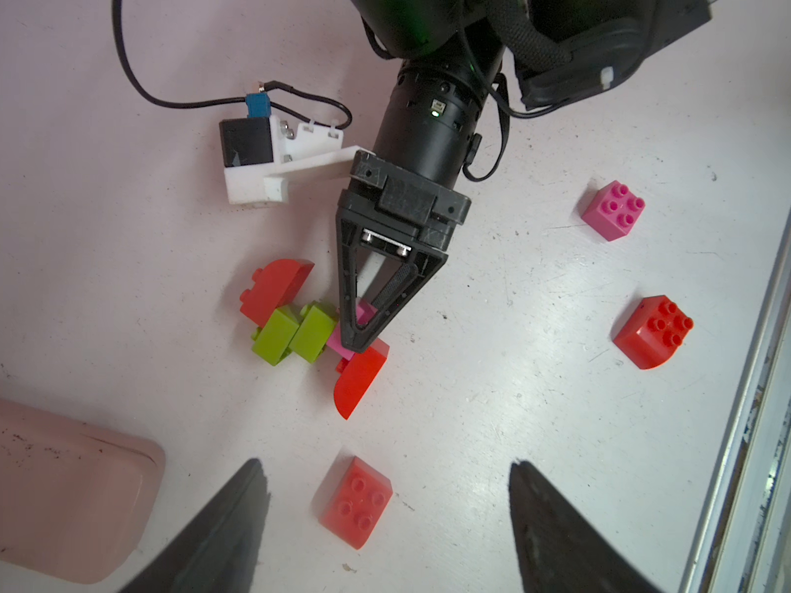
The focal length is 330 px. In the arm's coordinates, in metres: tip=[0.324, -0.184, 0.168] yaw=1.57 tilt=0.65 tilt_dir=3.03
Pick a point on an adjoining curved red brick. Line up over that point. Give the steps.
Adjoining curved red brick: pixel (360, 382)
Where the gripper would land: (367, 403)
Offset right in the image ≈ -0.005 m
Offset up in the image ≈ 0.016 m
Image right, in the arm's axes = (cos(yaw), sin(yaw)) = (cos(1.57), sin(1.57)) = (0.001, 1.000)
Image up, in the arm's axes = (-sin(yaw), cos(yaw)) = (-1.000, 0.001)
Move = offset right · image right + offset up · image up = -0.005 · (0.001, 1.000) + 0.016 · (-1.000, 0.001) = (-0.016, -0.005) m
Target = tip + move = (0.324, -0.184) + (-0.016, -0.005) = (0.308, -0.189) m
Length of the move = √((-0.016)² + (-0.005)²) = 0.017 m
Lined up to begin with (within 0.02 m)? 0.017 < 0.02, so yes
